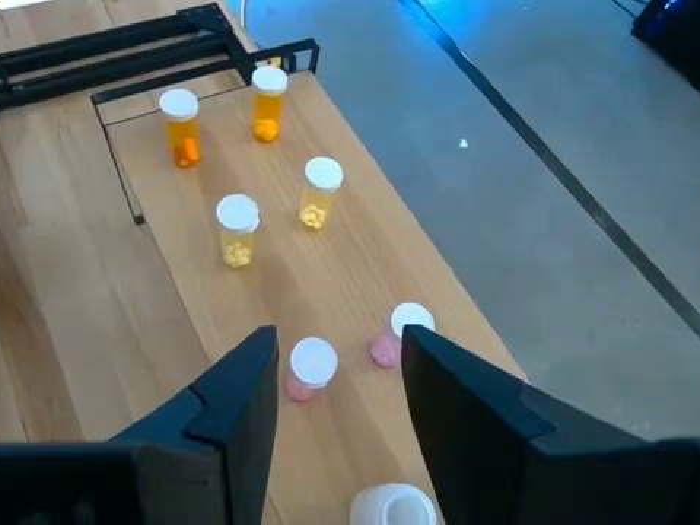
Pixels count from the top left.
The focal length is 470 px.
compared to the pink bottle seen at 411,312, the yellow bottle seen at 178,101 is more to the left in this shot.
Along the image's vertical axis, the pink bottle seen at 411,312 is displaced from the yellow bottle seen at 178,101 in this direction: down.
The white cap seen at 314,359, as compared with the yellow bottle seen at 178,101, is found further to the right in the image.
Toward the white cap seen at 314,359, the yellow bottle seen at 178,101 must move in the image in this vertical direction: down.
